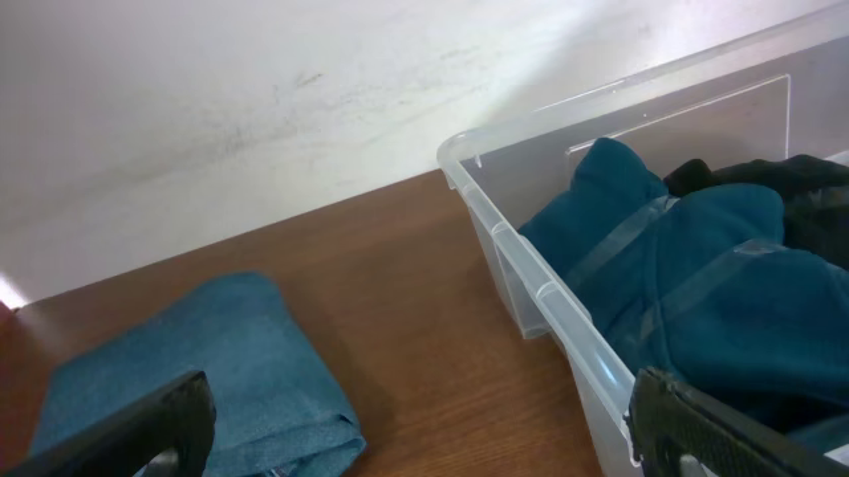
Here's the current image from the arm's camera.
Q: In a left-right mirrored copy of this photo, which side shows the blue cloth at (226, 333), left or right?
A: right
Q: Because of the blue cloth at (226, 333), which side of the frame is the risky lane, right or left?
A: left
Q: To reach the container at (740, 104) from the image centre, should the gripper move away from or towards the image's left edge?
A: away from
